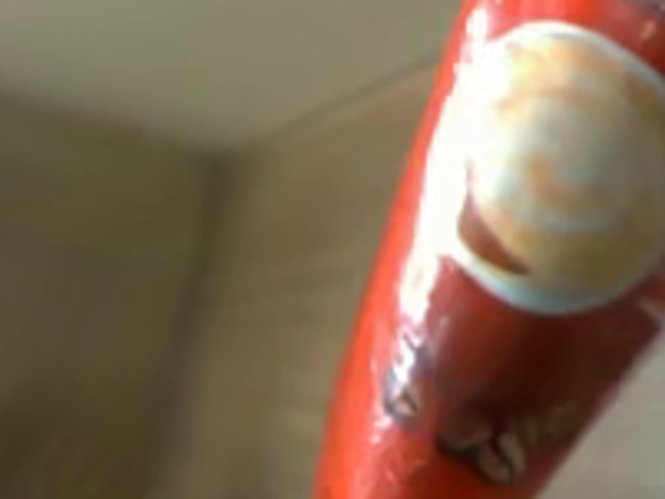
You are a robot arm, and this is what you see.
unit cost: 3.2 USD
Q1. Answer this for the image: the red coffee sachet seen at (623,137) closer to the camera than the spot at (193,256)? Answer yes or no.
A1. Yes.

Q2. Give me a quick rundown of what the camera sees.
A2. A shiny red packet fills much of the right side, tilted and close to the camera, with a cup of frothy drink and some coffee beans printed on it. Behind it is a blurry, plain brownish background with a paler area at the top.

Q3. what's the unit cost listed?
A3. 3.2 USD

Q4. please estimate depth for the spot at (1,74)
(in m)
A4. Its depth is about 0.79 metres.

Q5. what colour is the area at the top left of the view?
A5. Pale greyish beige

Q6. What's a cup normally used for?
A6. It's used for holding and drinking beverages.

